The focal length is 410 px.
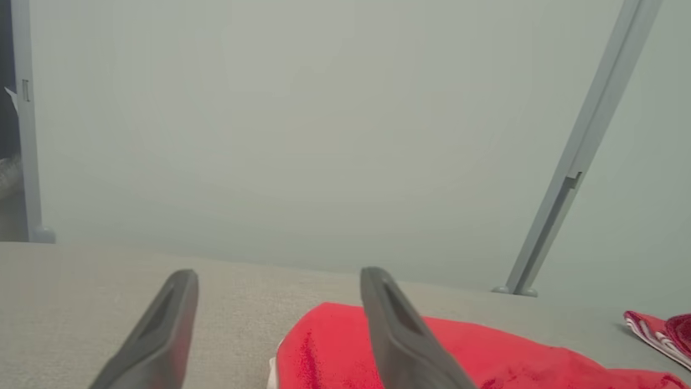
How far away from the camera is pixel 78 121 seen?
68.2 centimetres

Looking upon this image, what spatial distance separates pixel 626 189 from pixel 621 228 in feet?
0.288

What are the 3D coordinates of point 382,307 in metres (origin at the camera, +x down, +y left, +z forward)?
(0.025, -0.008, 0.089)

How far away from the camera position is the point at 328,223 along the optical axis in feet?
2.702

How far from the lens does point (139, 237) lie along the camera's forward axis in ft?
2.493

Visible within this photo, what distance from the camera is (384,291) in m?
0.095

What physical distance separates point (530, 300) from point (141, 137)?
0.667 m

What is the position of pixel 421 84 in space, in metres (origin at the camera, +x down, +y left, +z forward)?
(-0.189, -0.129, 0.776)

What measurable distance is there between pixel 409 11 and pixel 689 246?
32.38 inches

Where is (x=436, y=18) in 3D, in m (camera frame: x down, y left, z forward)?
(-0.287, -0.147, 0.748)

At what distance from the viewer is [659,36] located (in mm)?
827

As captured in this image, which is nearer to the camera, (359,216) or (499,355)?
(499,355)

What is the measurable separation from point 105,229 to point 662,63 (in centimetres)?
108.4

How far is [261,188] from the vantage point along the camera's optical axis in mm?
777

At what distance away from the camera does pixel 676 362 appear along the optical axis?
1.592 ft

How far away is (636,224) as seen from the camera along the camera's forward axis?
95.0 centimetres

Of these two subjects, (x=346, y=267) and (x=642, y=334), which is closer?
(x=642, y=334)

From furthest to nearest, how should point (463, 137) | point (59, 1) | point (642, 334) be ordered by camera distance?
point (463, 137) → point (59, 1) → point (642, 334)

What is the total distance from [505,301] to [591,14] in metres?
0.549

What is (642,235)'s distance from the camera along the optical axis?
0.963m

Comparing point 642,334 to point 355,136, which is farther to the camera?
point 355,136

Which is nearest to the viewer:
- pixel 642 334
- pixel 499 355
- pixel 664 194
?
pixel 499 355

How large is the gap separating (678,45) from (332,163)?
0.654 m
